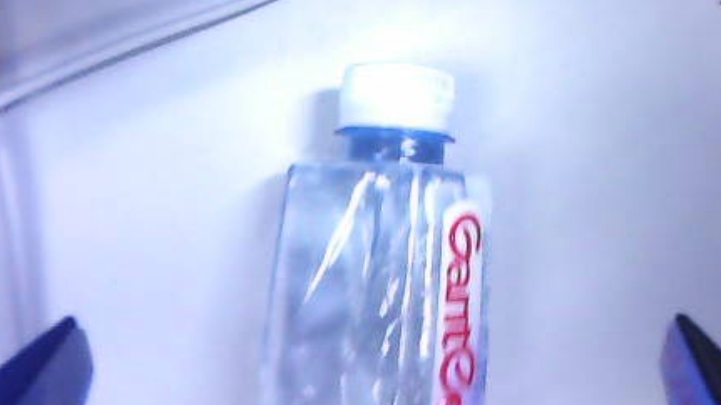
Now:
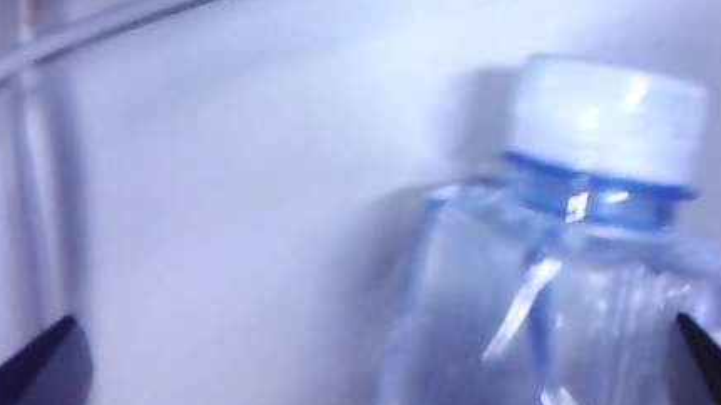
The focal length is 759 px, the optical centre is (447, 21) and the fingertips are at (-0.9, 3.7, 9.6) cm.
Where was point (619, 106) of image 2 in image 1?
[397, 83]
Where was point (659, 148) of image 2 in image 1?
[428, 109]
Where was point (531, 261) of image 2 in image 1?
[358, 183]
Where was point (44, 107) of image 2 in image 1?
[7, 143]
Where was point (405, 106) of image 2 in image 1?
[266, 120]
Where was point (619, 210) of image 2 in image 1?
[409, 151]
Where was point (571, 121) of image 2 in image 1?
[375, 99]
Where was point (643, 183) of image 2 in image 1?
[420, 131]
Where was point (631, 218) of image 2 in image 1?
[416, 157]
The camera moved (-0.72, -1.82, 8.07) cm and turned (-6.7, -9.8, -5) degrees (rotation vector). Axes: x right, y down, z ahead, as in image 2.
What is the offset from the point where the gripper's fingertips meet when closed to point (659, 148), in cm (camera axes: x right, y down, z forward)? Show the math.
Match in image 1: (428, 109)
Lens distortion: small
Corrected for the turn = (428, 109) rotated by (6.7, 9.8, 5) degrees = (555, 24)
Shift in y = 24 − 148 = -124 px
Pixels from centre = 24 − 21 = 3 px
Depth = (focal length × move down − pixels from centre × move ahead) ÷ shift = (759 × (-1.82) − 3 × 8.07) ÷ (-124) = (-1381.38 − 24.21) ÷ (-124) = -1405.59 ÷ (-124) = 11.3 cm
Right of the camera = (x − centre x) × depth ÷ focal length = (659 − 447) × 11.3 ÷ 759 = 3.2 cm
Down from the camera = (y − centre y) × depth ÷ focal length = (148 − 21) × 11.3 ÷ 759 = 1.9 cm
From the fingertips = (right, down, depth) − fingertips = (3.2, 1.9, 11.3) − (-0.9, 3.7, 9.6) = (4.1, -1.8, 1.7) cm
Would the fingertips close on that exact spot? no
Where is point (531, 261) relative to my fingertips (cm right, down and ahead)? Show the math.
Match in image 1: (358, 183)
Lens distortion: small
Corrected for the turn = (358, 183) rotated by (6.7, 9.8, 5) degrees = (479, 89)
Shift in y = 89 − 261 = -172 px
Pixels from centre = 89 − 21 = 68 px
Depth = (focal length × move down − pixels from centre × move ahead) ÷ shift = (759 × (-1.82) − 68 × 8.07) ÷ (-172) = (-1381.38 − 548.76) ÷ (-172) = -1930.14 ÷ (-172) = 11.2 cm
Right of the camera = (x − centre x) × depth ÷ focal length = (531 − 447) × 11.2 ÷ 759 = 1.2 cm
Down from the camera = (y − centre y) × depth ÷ focal length = (261 − 21) × 11.2 ÷ 759 = 3.5 cm
From the fingertips = (right, down, depth) − fingertips = (1.2, 3.5, 11.2) − (-0.9, 3.7, 9.6) = (2.1, -0.2, 1.6) cm
Would the fingertips close on that exact spot? no
